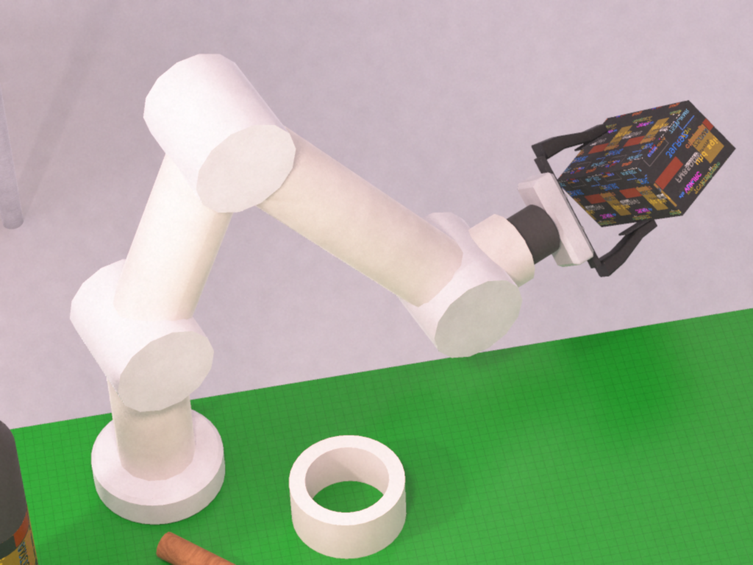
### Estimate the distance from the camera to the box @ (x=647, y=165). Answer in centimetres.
264

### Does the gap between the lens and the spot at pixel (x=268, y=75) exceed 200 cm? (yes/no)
Yes

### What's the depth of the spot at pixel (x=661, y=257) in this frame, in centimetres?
368

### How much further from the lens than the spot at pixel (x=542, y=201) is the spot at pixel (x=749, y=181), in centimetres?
110

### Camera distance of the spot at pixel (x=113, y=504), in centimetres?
263

